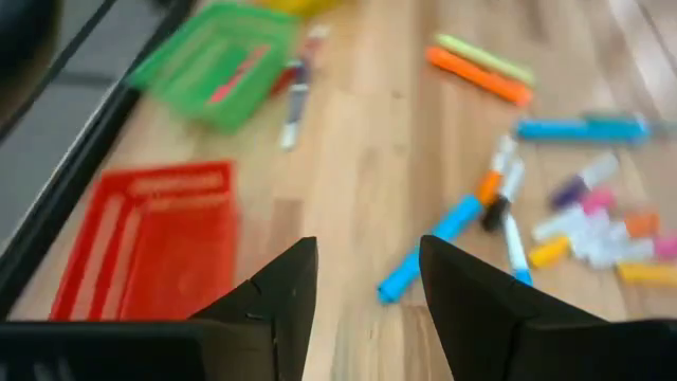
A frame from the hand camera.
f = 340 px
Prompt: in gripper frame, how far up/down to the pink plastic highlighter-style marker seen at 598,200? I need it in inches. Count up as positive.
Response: -2.1

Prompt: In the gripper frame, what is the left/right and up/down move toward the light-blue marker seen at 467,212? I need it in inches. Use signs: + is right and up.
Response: [3.8, -2.4]

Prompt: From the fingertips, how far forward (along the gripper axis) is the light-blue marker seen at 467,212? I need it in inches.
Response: 6.9

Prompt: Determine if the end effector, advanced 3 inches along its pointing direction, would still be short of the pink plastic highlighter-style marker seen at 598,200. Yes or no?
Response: yes

